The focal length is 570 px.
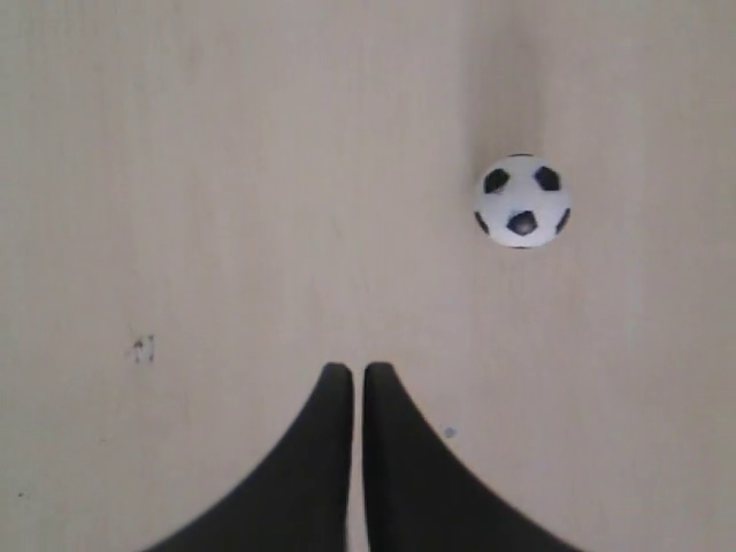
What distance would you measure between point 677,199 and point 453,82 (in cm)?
10.9

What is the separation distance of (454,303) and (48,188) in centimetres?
16.3

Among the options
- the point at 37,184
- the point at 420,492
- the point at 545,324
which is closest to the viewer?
the point at 420,492

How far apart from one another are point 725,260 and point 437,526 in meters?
0.236

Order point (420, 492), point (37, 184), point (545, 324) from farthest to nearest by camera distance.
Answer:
point (545, 324) → point (37, 184) → point (420, 492)

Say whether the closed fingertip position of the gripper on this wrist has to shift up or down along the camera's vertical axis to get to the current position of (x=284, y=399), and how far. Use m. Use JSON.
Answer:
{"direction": "down", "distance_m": 0.026}

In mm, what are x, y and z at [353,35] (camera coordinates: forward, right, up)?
(229, -5, 88)

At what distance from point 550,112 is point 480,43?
4.1 cm

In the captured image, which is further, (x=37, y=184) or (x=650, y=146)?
(x=650, y=146)

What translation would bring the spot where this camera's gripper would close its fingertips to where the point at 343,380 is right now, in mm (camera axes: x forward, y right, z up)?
(-14, -4, 8)

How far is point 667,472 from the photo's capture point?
24.2cm

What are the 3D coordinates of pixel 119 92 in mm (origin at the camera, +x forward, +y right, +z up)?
(218, -95, 61)

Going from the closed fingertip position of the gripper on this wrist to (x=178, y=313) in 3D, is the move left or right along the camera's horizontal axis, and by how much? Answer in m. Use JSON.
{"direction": "left", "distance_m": 0.072}

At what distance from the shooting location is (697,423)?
244 mm

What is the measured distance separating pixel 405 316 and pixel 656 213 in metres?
0.117

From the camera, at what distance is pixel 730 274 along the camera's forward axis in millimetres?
247

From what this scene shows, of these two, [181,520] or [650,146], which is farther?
[650,146]

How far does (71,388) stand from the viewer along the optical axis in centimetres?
21.6

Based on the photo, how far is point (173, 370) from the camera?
0.220 metres

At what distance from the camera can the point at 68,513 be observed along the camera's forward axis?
0.216 m

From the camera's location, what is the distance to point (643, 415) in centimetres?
24.1

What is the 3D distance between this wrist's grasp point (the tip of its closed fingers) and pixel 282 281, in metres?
0.112

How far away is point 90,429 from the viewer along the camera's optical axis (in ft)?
0.711

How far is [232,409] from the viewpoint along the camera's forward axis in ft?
0.730

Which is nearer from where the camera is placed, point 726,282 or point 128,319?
point 128,319

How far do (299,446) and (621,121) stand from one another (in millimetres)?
216

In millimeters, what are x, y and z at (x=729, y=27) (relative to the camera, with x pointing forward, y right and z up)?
(250, 159, 99)
